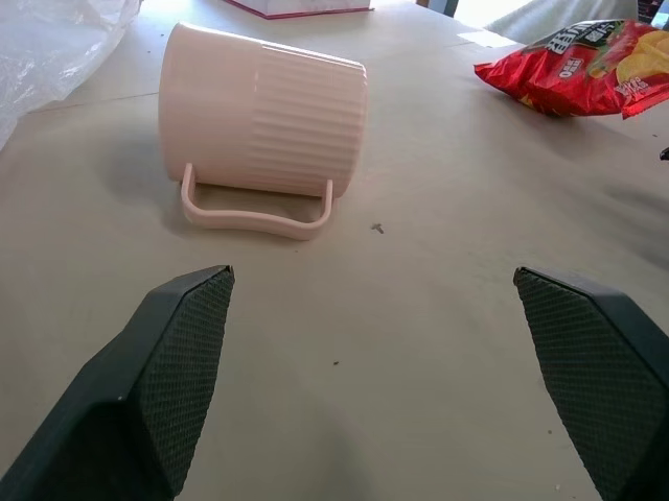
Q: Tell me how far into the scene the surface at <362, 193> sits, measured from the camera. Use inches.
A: 9.5 in.
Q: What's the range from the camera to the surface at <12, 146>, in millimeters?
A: 217 mm.
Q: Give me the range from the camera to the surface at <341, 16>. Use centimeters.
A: 58.3 cm.
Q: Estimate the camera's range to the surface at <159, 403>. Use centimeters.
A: 6.3 cm.
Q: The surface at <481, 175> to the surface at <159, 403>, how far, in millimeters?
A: 267 mm.
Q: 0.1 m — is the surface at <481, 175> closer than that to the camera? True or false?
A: False.
